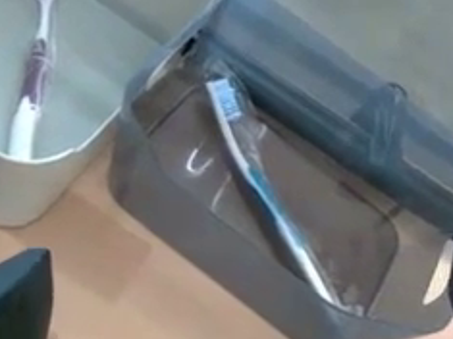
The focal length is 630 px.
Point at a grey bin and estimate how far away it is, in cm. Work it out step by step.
Location: (386, 185)
Edges: (224, 285), (383, 82)
Size in the image = sqrt((383 - 224)^2 + (285 - 82)^2) = 258 px
Real size: about 15.9 cm
Depth = focal length * real size / size in the image = 630 * 15.9 / 258 = 38.8 cm
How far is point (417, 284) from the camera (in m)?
0.405
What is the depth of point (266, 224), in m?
0.381
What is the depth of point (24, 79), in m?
0.377
